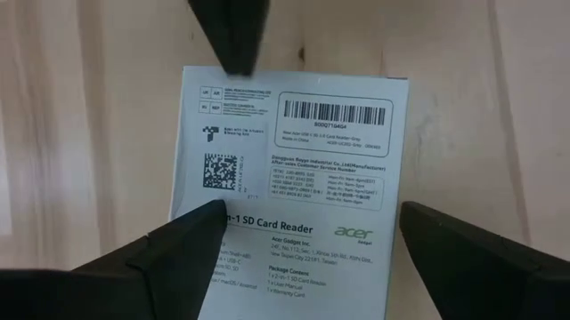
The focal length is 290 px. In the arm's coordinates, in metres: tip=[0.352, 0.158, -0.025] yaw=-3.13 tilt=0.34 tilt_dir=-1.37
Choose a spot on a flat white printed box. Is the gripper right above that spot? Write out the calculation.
Flat white printed box: at (289, 188)
Going straight down, the gripper lands at: (313, 209)
Offset right in the image ≈ -0.009 m
Offset up in the image ≈ 0.009 m
Image right, in the arm's axes = (cos(yaw), sin(yaw)) = (cos(-3.13), sin(-3.13)) = (-1.000, -0.012)
Image up, in the arm's axes = (-sin(yaw), cos(yaw)) = (0.012, -1.000)
Move = offset right × image right + offset up × image up = -0.009 × (-1.000, -0.012) + 0.009 × (0.012, -1.000) = (0.009, -0.009) m
Target = tip + move = (0.352, 0.158) + (0.009, -0.009) = (0.361, 0.149) m
Distance to move = √(0.009² + (-0.009)²) = 0.013 m
Lined up (within 0.02 m)? 0.013 < 0.02, so yes
